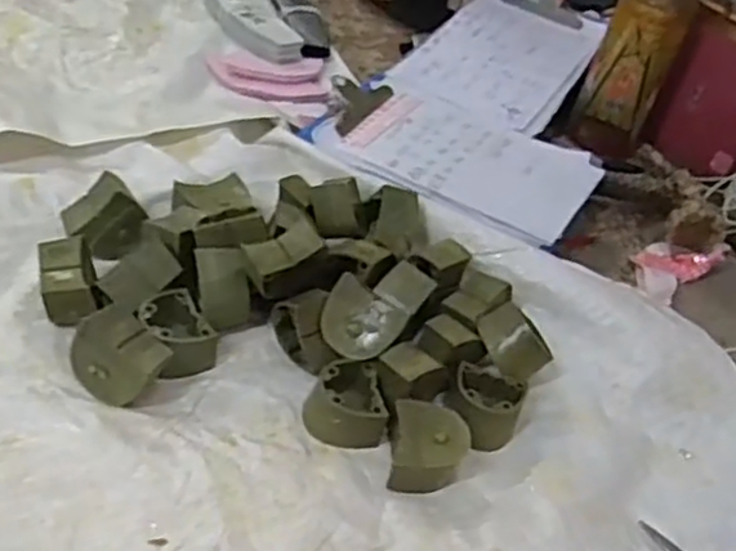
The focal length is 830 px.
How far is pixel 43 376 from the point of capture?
0.476 metres

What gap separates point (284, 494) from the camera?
44.7cm

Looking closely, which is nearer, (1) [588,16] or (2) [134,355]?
(2) [134,355]

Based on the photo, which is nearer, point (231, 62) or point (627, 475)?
point (627, 475)

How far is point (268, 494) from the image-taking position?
1.461 ft

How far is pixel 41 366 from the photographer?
0.481 meters

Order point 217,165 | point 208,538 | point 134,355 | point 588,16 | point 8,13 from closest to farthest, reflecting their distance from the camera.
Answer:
point 208,538 < point 134,355 < point 217,165 < point 8,13 < point 588,16

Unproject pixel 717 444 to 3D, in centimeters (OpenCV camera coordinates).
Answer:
(22.3, 10.8, 52.3)

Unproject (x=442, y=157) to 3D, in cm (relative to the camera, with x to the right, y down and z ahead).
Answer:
(6.0, -9.3, 68.1)

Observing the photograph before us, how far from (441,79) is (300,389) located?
0.399m

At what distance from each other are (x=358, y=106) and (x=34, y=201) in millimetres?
284

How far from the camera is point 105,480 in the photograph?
1.431ft

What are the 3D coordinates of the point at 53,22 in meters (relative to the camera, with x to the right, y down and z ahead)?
(-0.273, -0.217, 0.750)

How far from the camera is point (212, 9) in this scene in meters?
0.836

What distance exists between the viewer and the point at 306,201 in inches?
22.77

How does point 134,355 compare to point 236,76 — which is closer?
point 134,355

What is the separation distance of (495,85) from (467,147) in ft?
0.385

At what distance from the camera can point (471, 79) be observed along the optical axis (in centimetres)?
79.7

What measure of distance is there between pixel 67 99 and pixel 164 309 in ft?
0.817

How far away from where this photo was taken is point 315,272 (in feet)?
1.752

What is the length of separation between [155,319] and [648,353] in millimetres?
321

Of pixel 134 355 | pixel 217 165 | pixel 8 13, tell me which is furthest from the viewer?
pixel 8 13

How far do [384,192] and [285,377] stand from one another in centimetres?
15.6
